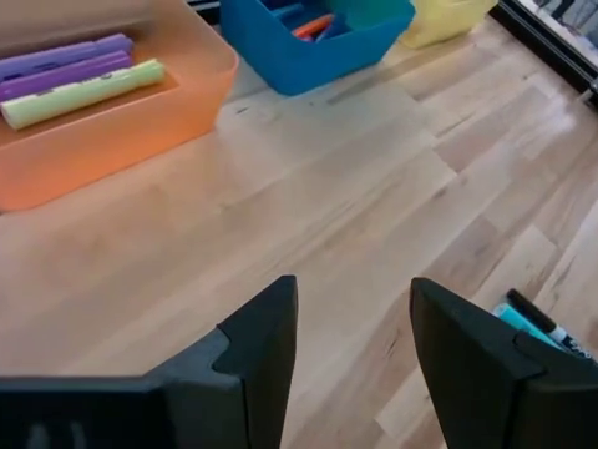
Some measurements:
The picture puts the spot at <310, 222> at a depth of 13 inches.
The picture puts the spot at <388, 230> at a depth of 14 inches.
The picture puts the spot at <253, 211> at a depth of 12 inches.
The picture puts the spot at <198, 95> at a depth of 11 inches.
